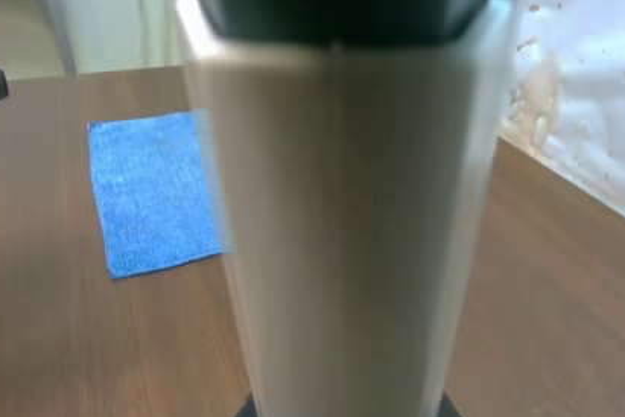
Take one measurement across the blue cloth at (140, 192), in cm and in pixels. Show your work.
Actual size ≈ 10.5 cm
Edge pixels: (98, 202), (205, 179)
Size in pixels = √((205 - 98)² + (202 - 179)²) = 109 px
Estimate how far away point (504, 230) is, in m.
0.49
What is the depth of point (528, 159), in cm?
61.5
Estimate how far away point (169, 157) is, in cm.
55.6
